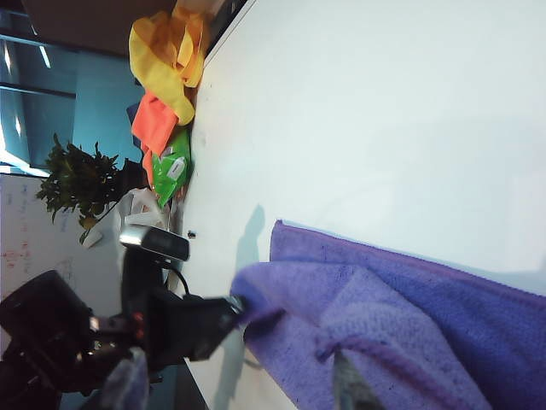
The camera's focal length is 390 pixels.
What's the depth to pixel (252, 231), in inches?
17.5 in
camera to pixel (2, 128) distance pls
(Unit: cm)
368.0 cm
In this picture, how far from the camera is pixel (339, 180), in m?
0.283 m
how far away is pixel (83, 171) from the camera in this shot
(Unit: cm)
91.7 cm
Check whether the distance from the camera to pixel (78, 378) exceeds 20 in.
No
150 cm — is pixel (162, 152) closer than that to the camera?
Yes
